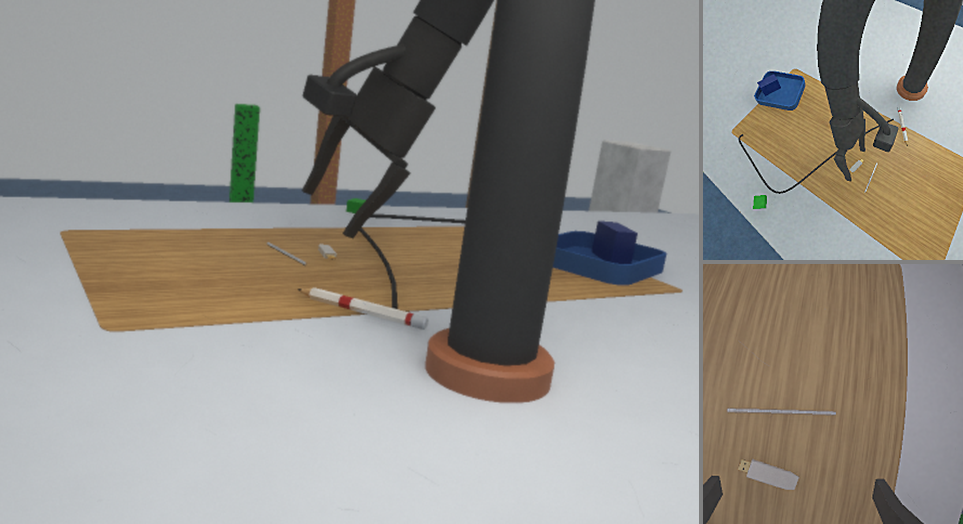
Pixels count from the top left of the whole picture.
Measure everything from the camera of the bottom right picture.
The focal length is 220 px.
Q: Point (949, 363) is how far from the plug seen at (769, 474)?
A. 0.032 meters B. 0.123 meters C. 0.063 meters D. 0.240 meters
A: D
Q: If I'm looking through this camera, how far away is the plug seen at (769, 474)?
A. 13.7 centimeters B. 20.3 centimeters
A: A
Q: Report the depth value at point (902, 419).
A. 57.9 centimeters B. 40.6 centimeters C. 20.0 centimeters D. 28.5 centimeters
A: C
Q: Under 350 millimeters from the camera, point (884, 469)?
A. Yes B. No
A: A
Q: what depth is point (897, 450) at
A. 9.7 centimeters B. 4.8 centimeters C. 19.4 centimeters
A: C
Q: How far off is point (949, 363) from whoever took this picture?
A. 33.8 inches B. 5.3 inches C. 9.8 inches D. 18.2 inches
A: C
